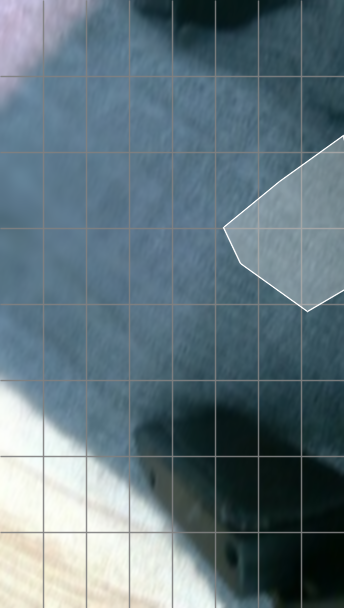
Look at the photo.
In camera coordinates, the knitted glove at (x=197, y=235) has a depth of 3.4 inches.
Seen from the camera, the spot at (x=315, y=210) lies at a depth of 3.3 inches.
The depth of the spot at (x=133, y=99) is 3.4 inches.
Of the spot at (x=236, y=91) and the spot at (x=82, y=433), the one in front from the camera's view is the spot at (x=236, y=91).
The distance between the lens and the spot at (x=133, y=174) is 3.4 inches.
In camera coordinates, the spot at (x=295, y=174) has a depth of 3.3 inches.
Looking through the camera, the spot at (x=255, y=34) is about 3.2 inches away.
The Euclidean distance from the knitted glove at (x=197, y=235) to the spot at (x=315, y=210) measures 0.8 inches.
